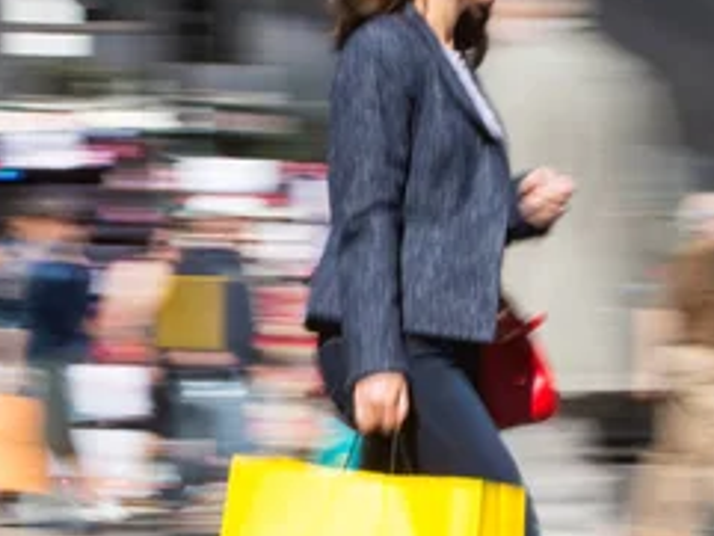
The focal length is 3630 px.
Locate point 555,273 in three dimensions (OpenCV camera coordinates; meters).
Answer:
(0.39, 0.01, 7.12)

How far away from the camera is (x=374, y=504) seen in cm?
558

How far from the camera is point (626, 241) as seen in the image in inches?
279

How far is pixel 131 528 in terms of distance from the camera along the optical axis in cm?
1694

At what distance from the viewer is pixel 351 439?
19.8 feet

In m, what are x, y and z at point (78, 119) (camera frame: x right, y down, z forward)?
(-2.03, -1.08, 26.45)

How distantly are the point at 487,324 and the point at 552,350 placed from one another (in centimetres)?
96

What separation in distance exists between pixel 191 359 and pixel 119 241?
6552 millimetres

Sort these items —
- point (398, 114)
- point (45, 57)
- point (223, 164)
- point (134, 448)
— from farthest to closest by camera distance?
point (45, 57) → point (223, 164) → point (134, 448) → point (398, 114)

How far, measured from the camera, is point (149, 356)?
17343 mm

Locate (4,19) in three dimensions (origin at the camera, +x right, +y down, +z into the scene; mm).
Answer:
(-3044, -2148, 31376)

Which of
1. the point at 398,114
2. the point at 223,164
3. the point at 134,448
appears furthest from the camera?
the point at 223,164

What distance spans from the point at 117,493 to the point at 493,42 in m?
10.1

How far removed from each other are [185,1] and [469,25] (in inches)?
975

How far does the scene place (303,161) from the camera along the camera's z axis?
25.5m

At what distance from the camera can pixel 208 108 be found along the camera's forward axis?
26431 mm

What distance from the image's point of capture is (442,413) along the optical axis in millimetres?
5895

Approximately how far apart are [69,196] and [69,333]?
8.22 metres

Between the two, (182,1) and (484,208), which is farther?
(182,1)

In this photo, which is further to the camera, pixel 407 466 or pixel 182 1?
pixel 182 1

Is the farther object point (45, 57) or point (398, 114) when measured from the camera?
point (45, 57)

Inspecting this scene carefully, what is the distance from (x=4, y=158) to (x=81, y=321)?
9.23 meters

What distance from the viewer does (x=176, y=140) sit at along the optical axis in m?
26.2
